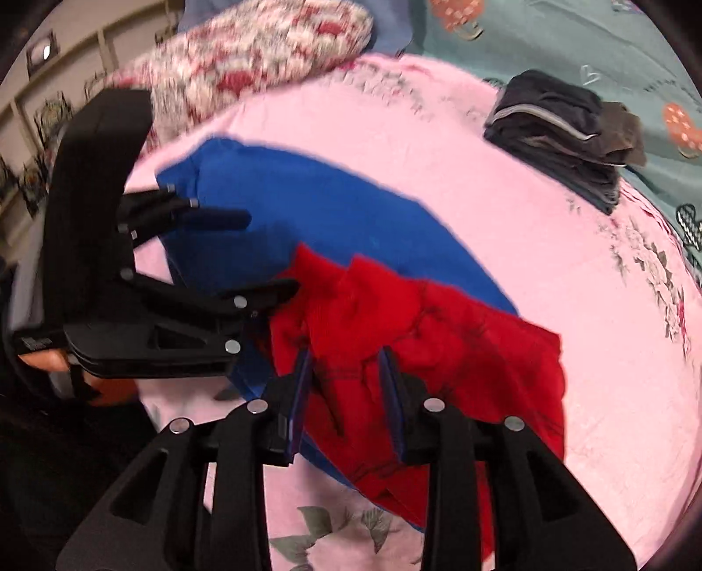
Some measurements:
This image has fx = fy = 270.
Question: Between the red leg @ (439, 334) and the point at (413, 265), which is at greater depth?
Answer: the point at (413, 265)

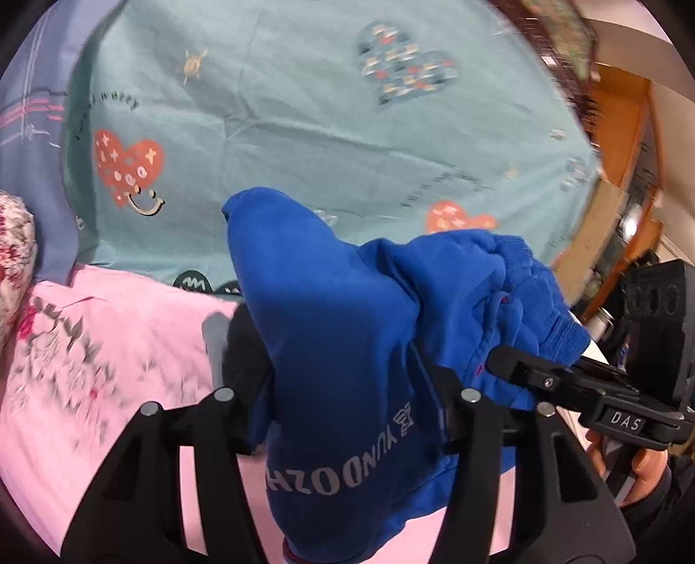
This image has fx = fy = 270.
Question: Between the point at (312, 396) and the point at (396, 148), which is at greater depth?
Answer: the point at (396, 148)

